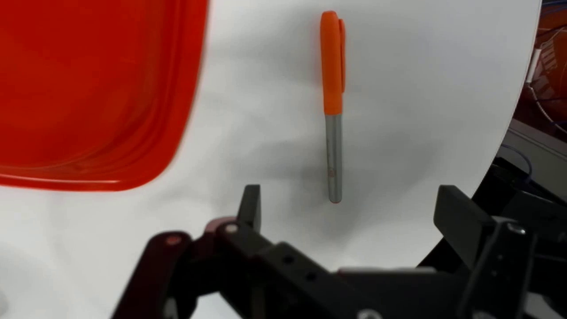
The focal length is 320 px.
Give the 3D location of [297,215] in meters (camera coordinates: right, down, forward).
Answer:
(0.010, 0.047, 0.274)

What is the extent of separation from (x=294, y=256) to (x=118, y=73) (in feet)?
0.548

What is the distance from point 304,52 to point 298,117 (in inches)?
1.77

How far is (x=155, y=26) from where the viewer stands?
7.47 inches

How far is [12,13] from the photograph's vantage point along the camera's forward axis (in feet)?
0.592

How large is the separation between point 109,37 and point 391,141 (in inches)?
7.96

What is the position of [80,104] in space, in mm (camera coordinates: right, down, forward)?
(-128, -35, 203)

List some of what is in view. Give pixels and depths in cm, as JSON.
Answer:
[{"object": "pen", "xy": [333, 110], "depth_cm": 22.5}]

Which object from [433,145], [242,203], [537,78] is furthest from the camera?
[537,78]

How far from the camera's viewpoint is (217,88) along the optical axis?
8.58 inches

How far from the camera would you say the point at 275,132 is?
0.237 m

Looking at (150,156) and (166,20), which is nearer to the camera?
(166,20)

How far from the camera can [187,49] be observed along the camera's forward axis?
0.655 feet

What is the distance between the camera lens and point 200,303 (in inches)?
12.26

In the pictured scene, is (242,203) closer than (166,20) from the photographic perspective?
Yes

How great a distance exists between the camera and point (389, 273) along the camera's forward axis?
96 mm

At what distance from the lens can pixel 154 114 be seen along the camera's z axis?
211mm

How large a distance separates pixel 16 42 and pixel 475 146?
1.049ft
